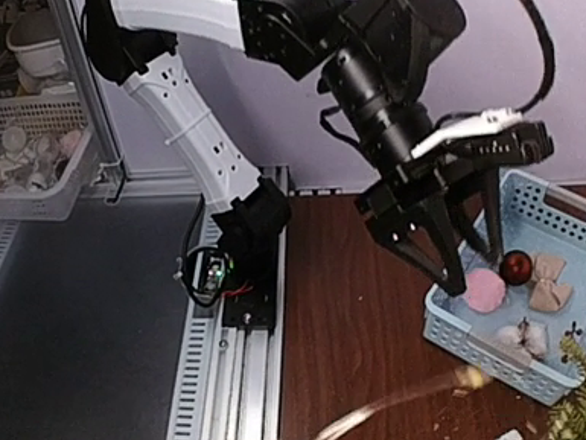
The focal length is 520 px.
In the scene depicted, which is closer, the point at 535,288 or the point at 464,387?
the point at 464,387

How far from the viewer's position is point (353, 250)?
0.742 m

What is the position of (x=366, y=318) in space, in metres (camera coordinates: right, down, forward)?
(0.095, 0.128, 0.659)

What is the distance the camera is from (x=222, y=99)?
78.6 cm

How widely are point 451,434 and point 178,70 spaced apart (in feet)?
1.710

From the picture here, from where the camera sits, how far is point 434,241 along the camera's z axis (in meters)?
0.356

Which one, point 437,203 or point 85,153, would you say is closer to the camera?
point 437,203

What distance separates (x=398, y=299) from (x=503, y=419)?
0.701 ft

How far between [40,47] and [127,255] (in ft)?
1.460

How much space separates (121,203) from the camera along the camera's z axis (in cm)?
83.4

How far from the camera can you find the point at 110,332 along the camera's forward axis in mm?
656

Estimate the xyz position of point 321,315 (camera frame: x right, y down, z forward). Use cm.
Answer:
(3.8, 12.5, 66.6)

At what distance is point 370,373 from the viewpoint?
0.603 m

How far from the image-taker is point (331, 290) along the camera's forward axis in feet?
2.285

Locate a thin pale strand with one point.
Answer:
(343, 425)

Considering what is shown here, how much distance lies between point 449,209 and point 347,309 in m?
0.293

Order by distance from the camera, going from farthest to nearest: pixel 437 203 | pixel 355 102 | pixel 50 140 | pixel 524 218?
pixel 50 140
pixel 524 218
pixel 355 102
pixel 437 203

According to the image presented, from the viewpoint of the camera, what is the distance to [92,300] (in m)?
0.695
